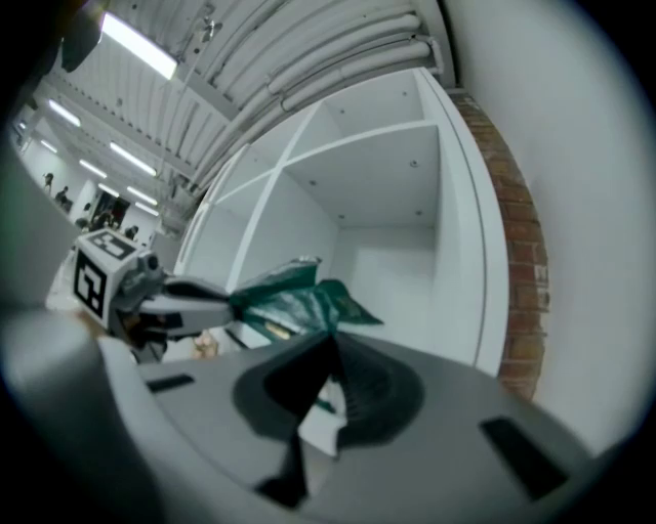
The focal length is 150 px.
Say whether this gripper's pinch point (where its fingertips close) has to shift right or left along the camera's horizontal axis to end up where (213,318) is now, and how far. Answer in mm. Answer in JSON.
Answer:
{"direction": "left", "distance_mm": 114}

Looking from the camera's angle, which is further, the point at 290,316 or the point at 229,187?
the point at 229,187

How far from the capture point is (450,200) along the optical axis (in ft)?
0.419

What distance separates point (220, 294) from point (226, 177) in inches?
22.53

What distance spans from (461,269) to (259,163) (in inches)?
31.43

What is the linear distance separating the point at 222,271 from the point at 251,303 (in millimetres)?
508

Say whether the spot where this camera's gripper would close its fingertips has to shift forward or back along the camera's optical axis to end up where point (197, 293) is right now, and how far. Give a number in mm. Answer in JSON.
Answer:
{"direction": "forward", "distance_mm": 41}

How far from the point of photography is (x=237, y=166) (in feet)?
1.720

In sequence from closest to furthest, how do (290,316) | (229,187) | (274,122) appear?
(290,316) → (229,187) → (274,122)

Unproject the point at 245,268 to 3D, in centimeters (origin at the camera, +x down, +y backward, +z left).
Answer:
(1.6, -21.9, 13.4)

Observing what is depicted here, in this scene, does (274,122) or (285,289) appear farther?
(274,122)

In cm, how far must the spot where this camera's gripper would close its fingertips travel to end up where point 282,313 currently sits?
5.1

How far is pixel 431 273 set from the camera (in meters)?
0.296

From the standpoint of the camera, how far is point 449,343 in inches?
3.77

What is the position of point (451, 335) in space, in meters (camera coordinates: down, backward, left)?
(0.060, -0.096, -0.092)

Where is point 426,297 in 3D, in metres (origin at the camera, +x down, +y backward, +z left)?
(0.081, -0.287, -0.195)

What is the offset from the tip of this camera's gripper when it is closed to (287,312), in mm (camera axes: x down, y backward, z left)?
(-2, -30, 35)

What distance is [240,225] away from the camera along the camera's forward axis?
568 mm

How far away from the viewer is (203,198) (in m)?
2.600

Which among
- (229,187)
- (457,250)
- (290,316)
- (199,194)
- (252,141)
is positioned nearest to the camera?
(457,250)

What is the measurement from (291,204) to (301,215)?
0.116ft

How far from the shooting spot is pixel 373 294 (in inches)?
13.53

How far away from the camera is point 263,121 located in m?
0.920

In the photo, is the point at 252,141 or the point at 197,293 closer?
the point at 197,293

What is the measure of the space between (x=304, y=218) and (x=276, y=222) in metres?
0.077

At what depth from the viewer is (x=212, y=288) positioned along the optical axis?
0.526 ft

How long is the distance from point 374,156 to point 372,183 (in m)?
0.059
